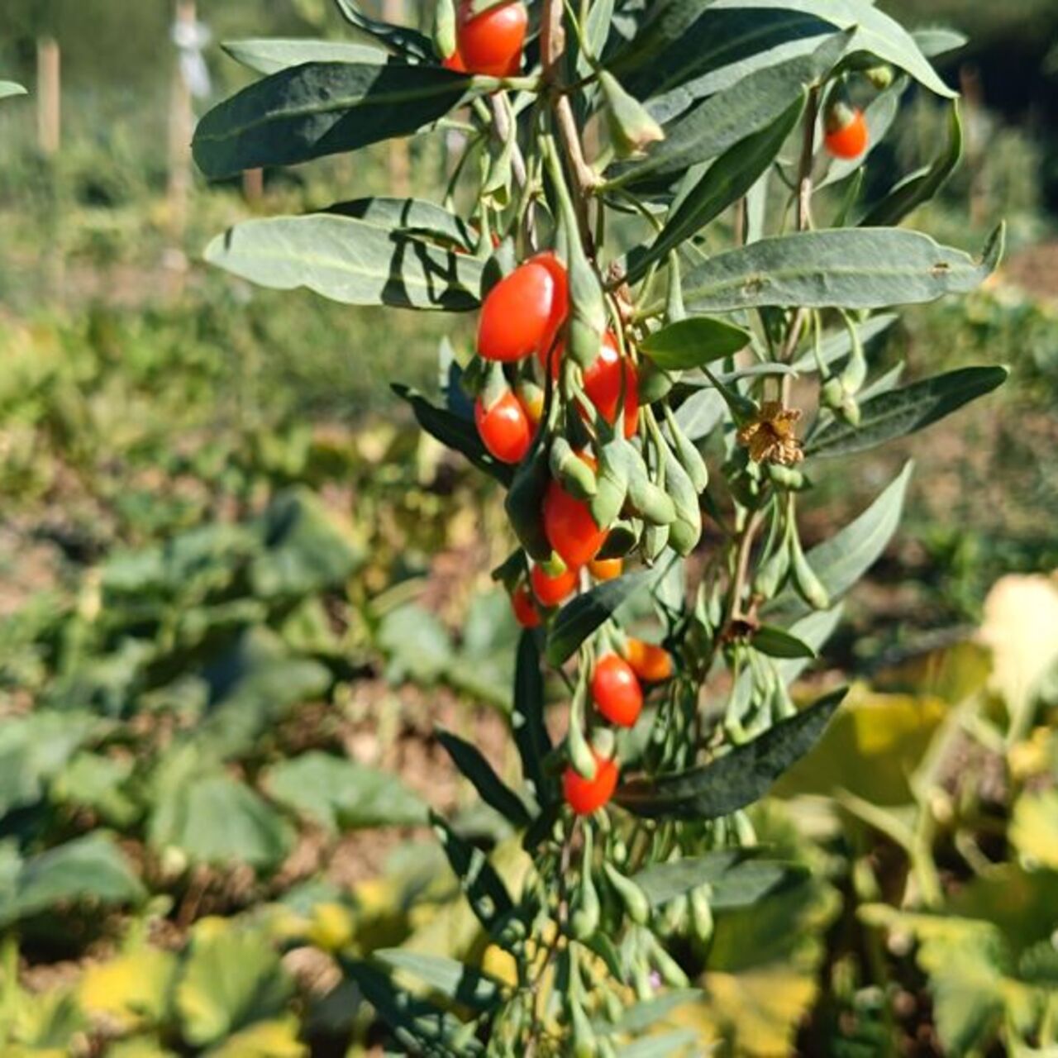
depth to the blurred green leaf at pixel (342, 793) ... 2.09 m.
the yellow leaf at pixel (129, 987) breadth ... 0.09 m.
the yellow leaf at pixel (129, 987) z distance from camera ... 1.71 m.
